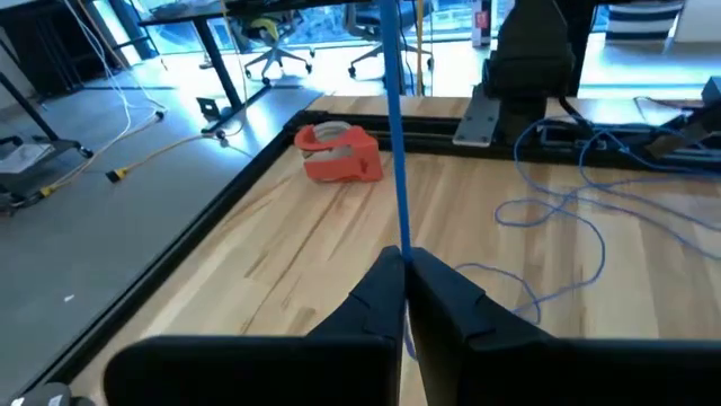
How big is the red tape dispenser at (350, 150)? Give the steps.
Physical size ≈ 11.1 cm
Opposite edges: (301, 152), (379, 150)
Size in the image = √((379 − 301)² + (152 − 150)²) = 78 px
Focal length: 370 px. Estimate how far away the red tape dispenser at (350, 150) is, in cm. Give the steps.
Depth = focal length × physical size ÷ size in the image = 370 × 11.1 ÷ 78 = 52.7 cm
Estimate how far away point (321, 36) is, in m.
3.40
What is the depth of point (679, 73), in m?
2.08
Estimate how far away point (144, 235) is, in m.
1.89
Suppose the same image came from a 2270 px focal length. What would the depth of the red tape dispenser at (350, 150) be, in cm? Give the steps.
Depth = focal length × physical size ÷ size in the image = 2270 × 11.1 ÷ 78 = 323.0 cm
